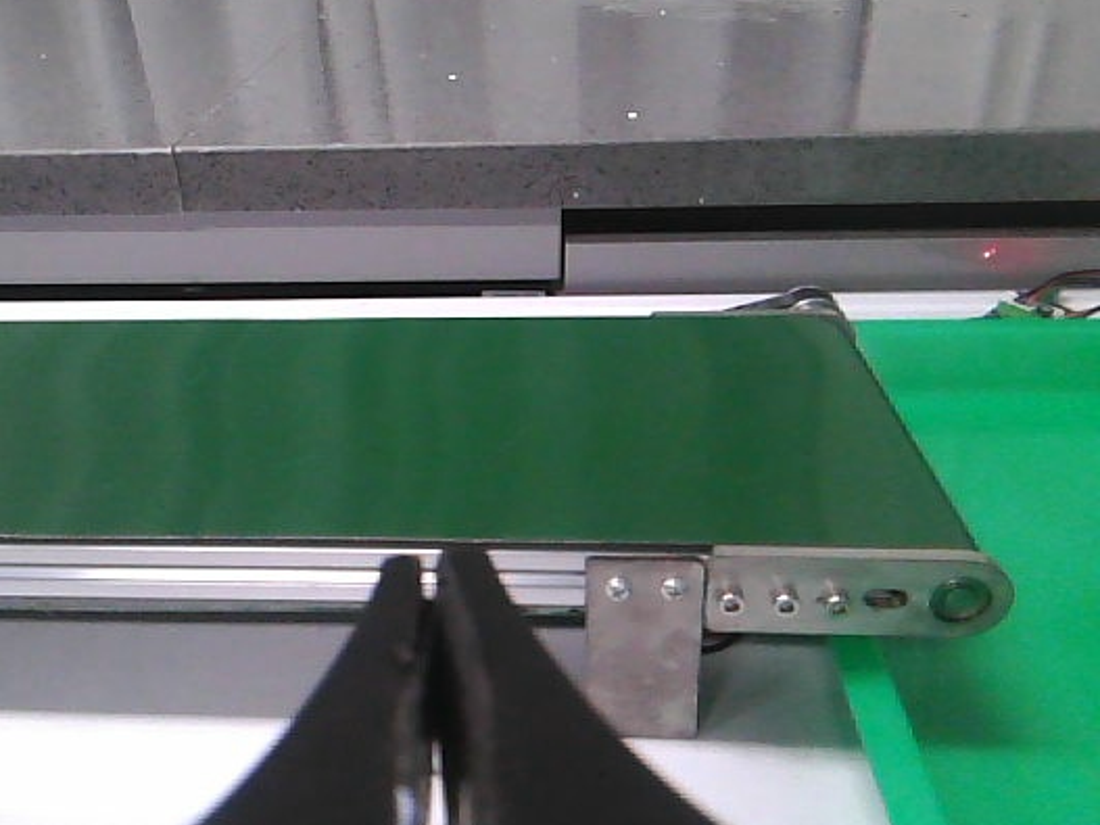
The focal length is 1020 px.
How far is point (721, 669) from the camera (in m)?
0.35
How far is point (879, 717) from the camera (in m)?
0.28
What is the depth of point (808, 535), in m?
0.30
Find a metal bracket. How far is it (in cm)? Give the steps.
Location: (643, 633)
Edges: (585, 643), (700, 650)
Apparent size = sqrt((700 - 585)^2 + (650 - 643)^2) = 115 px
Physical size ≈ 3.4 cm
Depth = focal length * physical size / apparent size = 1020 * 3.4 / 115 = 30.2 cm
